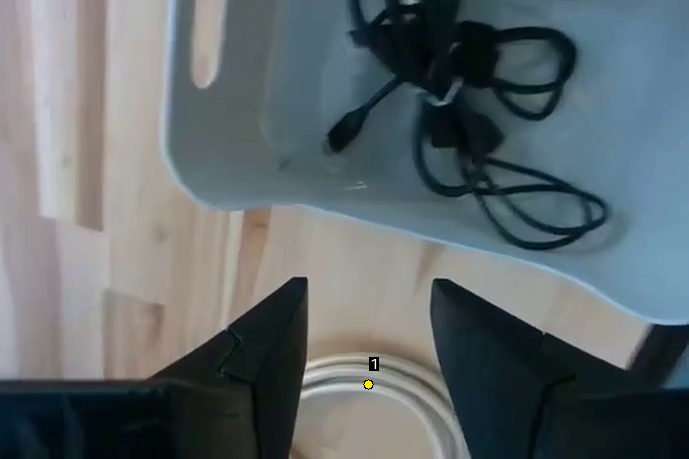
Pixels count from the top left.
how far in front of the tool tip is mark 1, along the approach 10.1cm
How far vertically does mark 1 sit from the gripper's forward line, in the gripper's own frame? 11.1cm down
